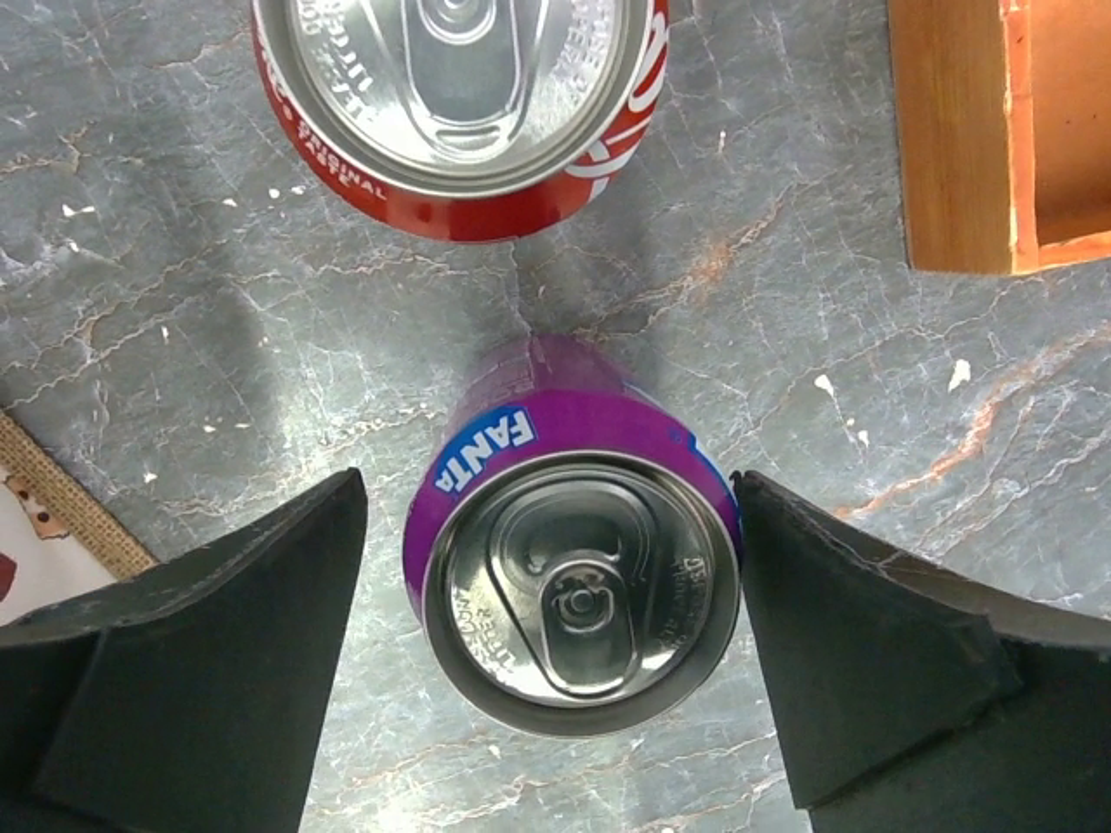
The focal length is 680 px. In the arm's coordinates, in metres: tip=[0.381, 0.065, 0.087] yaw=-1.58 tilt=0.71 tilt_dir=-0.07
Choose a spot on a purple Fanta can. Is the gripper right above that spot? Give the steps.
Purple Fanta can: at (573, 556)
Where the gripper would land: (547, 495)
Gap right in the picture ~ 0.003 m
Gap up in the picture ~ 0.001 m
Picture right, in the arm's axes = (cos(yaw), sin(yaw)) = (cos(-1.58), sin(-1.58)) = (-0.009, -1.000)
Picture up, in the arm's axes = (-sin(yaw), cos(yaw)) = (1.000, -0.009)
Move = gap right * picture right + gap up * picture up = 0.003 * (-0.009, -1.000) + 0.001 * (1.000, -0.009) = (0.001, -0.003) m
Target = tip + move = (0.381, 0.065) + (0.001, -0.003) = (0.382, 0.062) m
Distance to move = sqrt(0.001**2 + (-0.003)**2) = 0.003 m
Lined up (within 0.02 m)? 0.003 < 0.02, so yes
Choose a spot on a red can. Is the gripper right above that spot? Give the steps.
Red can: at (464, 120)
Where the gripper would land: (547, 495)
Gap right in the picture ~ -0.014 m
Gap up in the picture ~ 0.068 m
Picture right, in the arm's axes = (cos(yaw), sin(yaw)) = (cos(-1.58), sin(-1.58)) = (-0.009, -1.000)
Picture up, in the arm's axes = (-sin(yaw), cos(yaw)) = (1.000, -0.009)
Move = gap right * picture right + gap up * picture up = -0.014 * (-0.009, -1.000) + 0.068 * (1.000, -0.009) = (0.068, 0.013) m
Target = tip + move = (0.381, 0.065) + (0.068, 0.013) = (0.449, 0.078) m
Distance to move = sqrt(0.068**2 + 0.013**2) = 0.069 m
Lined up (within 0.02 m)? 0.069 >= 0.02, so no
